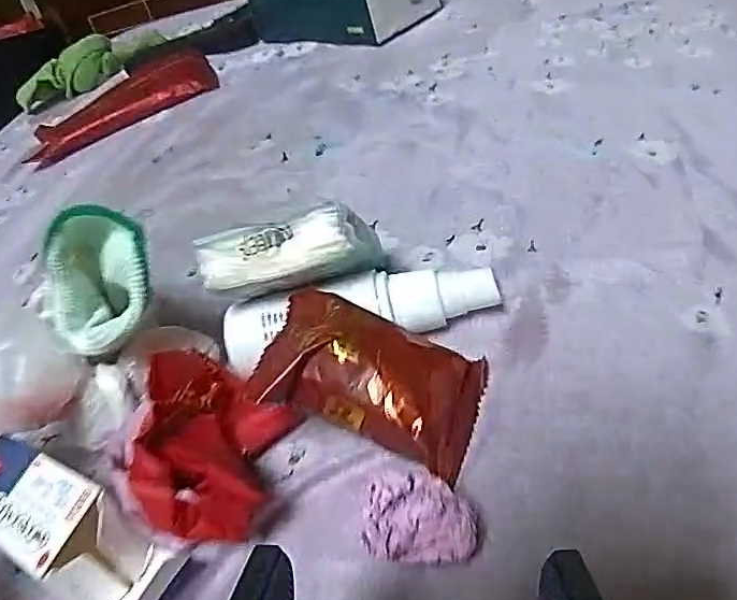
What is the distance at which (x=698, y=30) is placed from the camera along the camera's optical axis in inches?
15.75

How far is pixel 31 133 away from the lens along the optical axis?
601mm

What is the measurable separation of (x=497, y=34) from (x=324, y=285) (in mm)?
315

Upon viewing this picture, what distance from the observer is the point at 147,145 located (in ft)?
1.516

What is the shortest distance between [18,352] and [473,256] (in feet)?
0.585

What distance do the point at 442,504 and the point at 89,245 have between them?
14.8 cm

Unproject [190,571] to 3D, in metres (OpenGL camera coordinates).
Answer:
(-0.057, -0.084, -0.190)

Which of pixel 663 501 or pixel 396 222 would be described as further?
pixel 396 222

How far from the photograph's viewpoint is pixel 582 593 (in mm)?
99

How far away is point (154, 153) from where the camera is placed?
17.67 inches

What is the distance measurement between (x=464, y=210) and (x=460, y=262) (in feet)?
0.124

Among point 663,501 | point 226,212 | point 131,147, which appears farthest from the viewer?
point 131,147

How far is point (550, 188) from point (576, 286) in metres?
0.069

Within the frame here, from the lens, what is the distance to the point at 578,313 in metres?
0.229

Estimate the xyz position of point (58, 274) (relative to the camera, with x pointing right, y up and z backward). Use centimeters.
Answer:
(-10.9, 1.2, -21.5)

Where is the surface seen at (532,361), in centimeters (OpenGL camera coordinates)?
(5.5, -2.0, -21.8)

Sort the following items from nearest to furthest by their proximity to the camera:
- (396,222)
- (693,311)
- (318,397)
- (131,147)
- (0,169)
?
(318,397), (693,311), (396,222), (131,147), (0,169)

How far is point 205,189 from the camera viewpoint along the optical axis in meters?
0.377

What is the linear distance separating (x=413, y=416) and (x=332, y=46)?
1.340ft

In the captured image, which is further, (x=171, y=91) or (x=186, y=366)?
(x=171, y=91)

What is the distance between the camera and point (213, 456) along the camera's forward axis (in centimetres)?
18.6

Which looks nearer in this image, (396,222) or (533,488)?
(533,488)

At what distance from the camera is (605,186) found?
0.282 metres
